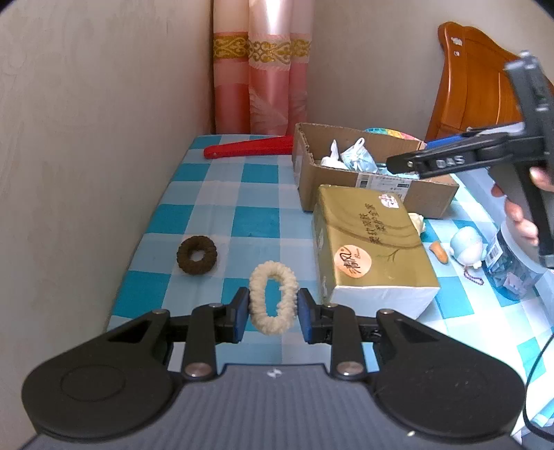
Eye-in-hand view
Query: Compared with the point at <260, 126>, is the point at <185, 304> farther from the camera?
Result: No.
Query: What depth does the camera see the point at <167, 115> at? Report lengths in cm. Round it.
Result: I'd estimate 33 centimetres.
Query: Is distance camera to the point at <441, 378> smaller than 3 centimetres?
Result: No.
